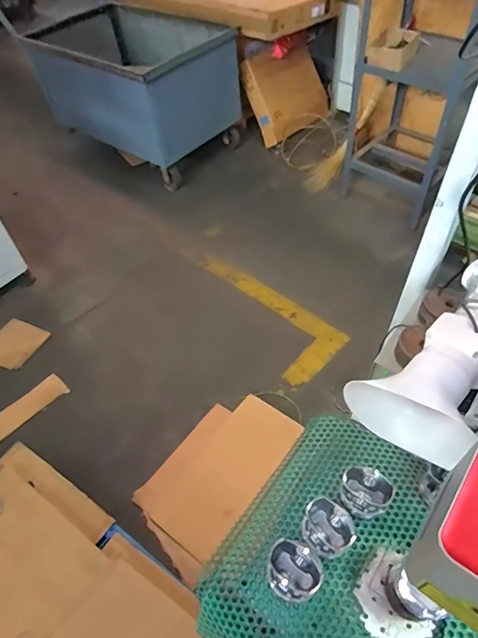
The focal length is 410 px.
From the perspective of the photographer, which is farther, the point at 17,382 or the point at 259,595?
the point at 17,382

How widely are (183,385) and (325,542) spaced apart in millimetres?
1384

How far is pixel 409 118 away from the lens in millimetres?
2505

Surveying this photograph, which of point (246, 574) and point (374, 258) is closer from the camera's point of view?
point (246, 574)

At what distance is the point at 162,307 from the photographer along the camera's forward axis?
199.5 cm

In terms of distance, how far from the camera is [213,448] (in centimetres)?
155.4

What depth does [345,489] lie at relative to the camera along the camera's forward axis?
2.043 ft

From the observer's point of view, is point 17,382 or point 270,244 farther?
point 270,244

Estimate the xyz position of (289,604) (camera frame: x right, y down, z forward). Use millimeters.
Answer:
(69, 391, 546)

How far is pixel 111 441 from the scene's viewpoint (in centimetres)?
171.2

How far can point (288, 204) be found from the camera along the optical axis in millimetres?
2505

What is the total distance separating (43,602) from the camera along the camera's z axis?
1.03m

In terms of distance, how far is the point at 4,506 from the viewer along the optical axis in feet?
4.02

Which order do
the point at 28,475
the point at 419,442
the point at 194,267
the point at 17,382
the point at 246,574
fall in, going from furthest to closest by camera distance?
the point at 194,267, the point at 17,382, the point at 28,475, the point at 246,574, the point at 419,442

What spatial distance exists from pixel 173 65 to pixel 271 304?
1.43 meters

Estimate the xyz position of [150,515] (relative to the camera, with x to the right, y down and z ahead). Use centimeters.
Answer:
(-28.9, 64.7, 133.7)

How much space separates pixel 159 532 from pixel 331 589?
3.047ft

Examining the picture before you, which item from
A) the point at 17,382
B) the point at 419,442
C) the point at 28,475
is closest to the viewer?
the point at 419,442

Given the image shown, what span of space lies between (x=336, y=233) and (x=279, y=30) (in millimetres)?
1221

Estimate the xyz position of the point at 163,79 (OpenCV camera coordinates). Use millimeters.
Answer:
(-399, -1270, 2295)

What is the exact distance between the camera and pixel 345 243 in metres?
2.38

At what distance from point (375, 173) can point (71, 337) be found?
179.0 centimetres

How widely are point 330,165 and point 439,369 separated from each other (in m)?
2.31
